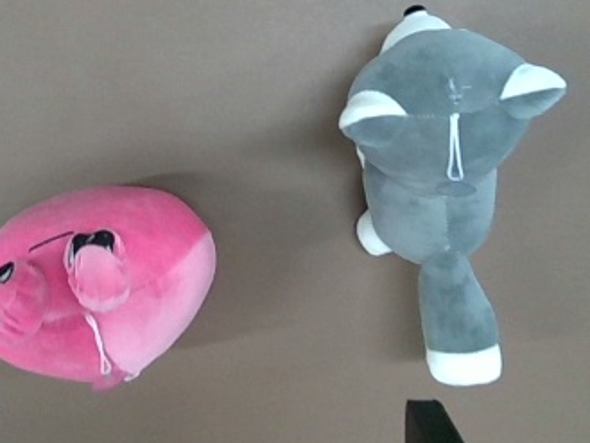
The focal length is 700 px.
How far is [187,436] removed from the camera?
0.644 meters

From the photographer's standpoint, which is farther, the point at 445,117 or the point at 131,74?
the point at 131,74

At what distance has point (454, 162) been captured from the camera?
0.451 m

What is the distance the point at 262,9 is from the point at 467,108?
0.217 meters

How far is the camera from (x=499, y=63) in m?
0.434

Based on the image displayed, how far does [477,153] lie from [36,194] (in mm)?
372

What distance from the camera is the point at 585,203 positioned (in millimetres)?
606

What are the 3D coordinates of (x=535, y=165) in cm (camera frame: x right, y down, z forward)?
(20.2, -4.8, 59.9)

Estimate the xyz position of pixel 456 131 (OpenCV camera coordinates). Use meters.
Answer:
(0.100, -0.057, 0.438)

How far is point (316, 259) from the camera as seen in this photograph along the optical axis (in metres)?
0.612

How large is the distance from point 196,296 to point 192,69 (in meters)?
0.191

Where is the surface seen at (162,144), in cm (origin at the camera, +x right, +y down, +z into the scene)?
(-11.4, -6.7, 58.8)

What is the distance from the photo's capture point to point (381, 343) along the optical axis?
62.9cm

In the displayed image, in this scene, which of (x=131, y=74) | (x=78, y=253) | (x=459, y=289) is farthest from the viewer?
(x=131, y=74)

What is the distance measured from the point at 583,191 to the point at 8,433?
1.826 ft

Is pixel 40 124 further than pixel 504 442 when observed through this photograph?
No

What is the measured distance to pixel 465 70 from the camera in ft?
1.410

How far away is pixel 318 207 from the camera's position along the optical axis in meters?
0.603

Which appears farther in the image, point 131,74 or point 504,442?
point 504,442

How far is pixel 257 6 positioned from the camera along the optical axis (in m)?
0.566

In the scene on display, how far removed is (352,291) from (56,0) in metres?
0.356

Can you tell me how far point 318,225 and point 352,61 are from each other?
0.466ft

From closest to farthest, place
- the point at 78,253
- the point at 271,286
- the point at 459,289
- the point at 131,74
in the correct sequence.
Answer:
the point at 78,253 → the point at 459,289 → the point at 131,74 → the point at 271,286
